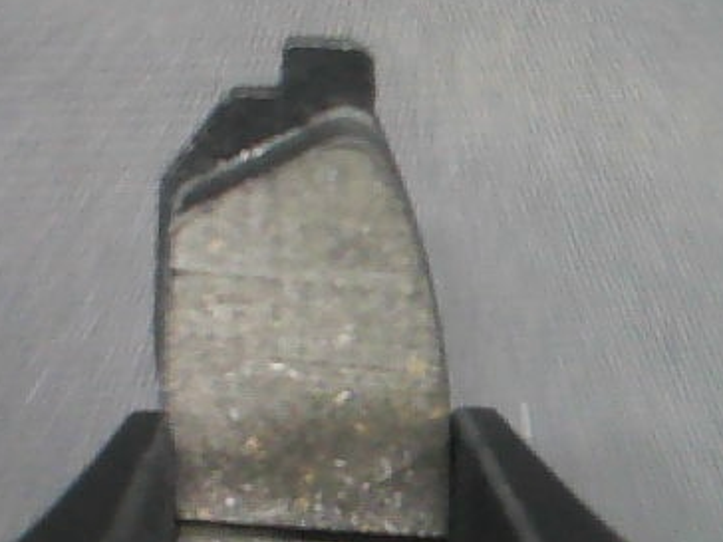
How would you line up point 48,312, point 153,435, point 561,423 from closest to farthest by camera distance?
1. point 153,435
2. point 48,312
3. point 561,423

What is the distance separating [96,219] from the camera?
0.179 m

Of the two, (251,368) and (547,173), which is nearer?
(251,368)

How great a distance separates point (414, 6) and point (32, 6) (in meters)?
0.073

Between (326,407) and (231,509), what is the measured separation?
17 millimetres

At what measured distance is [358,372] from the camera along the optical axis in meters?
0.117

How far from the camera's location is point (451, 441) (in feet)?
0.394

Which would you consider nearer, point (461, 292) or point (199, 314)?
point (199, 314)

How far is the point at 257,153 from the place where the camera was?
11.9cm

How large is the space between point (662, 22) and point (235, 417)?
135mm

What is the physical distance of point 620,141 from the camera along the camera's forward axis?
0.202 m

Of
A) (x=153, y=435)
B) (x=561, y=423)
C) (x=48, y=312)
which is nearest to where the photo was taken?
(x=153, y=435)

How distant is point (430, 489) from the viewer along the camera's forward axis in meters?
0.119

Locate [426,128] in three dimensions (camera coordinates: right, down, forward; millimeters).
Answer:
(13, -28, 193)

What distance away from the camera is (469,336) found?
19.4 cm

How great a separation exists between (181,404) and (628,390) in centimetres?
11.3

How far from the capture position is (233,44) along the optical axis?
0.607 ft

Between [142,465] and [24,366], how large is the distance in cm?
7.9

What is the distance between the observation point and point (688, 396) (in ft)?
0.668

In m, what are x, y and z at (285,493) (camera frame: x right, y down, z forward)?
(-0.009, 0.027, 0.118)

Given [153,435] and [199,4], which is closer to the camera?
[153,435]

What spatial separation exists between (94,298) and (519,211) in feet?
0.277

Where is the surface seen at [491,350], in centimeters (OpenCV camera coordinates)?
(2.5, 1.6, 19.5)
